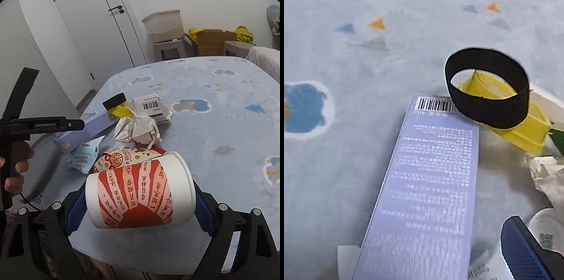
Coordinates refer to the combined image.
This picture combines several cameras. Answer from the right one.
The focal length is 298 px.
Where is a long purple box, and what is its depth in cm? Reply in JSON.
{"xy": [422, 204], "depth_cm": 12.7}
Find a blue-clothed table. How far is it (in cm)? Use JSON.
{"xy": [388, 10], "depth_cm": 26.9}
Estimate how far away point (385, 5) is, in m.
0.273
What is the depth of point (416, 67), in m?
0.236
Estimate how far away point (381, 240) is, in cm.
11.5
